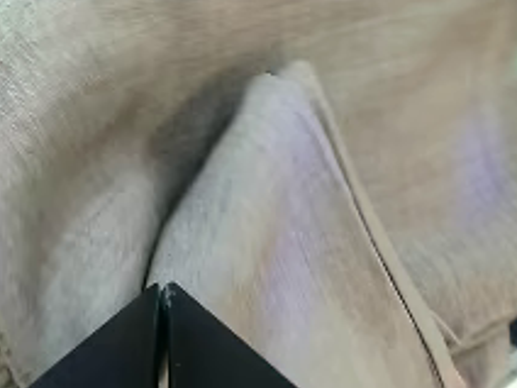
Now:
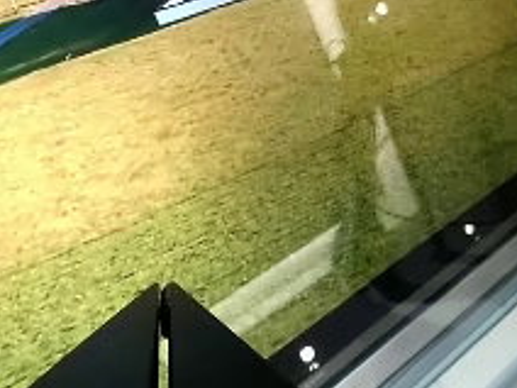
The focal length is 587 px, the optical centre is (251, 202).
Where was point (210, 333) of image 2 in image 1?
on the gripper
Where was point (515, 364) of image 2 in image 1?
out of view
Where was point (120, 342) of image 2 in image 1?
on the gripper
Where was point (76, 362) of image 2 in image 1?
on the gripper
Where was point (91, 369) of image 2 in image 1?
on the gripper
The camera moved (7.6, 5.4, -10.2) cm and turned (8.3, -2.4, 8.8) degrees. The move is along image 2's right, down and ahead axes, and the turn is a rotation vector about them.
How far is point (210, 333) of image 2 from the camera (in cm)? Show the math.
Match in image 1: it moves with the camera, so can't triangulate
Depth ~ 12.7 cm
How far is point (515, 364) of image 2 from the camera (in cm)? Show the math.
Match in image 1: out of view, so can't triangulate
Depth ~ 47.6 cm
